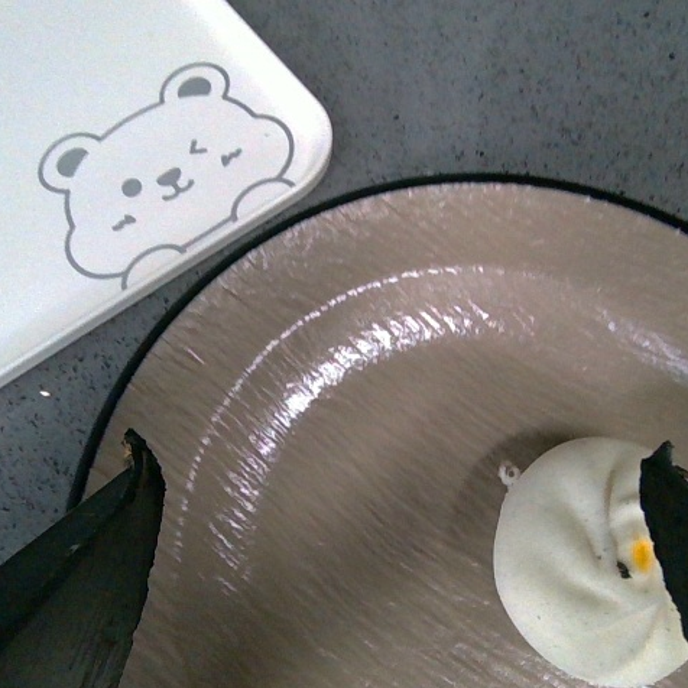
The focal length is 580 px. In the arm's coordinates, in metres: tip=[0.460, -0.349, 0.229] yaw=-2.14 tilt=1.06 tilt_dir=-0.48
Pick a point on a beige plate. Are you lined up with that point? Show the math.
Beige plate: at (333, 403)
Where the gripper would land, going straight down: (406, 564)
Gap right in the image ≈ -0.021 m
Gap up in the image ≈ 0.048 m
Image right, in the arm's axes = (cos(yaw), sin(yaw)) = (cos(-2.14), sin(-2.14)) = (-0.539, -0.842)
Image up, in the arm's axes = (-sin(yaw), cos(yaw)) = (0.842, -0.539)
Move = gap right · image right + gap up · image up = -0.021 · (-0.539, -0.842) + 0.048 · (0.842, -0.539) = (0.052, -0.008) m
New position = tip + move = (0.460, -0.349) + (0.052, -0.008) = (0.512, -0.357) m
Distance to move = √(0.052² + (-0.008)²) = 0.053 m
Lined up (within 0.02 m)? 0.053 ≥ 0.02, so no
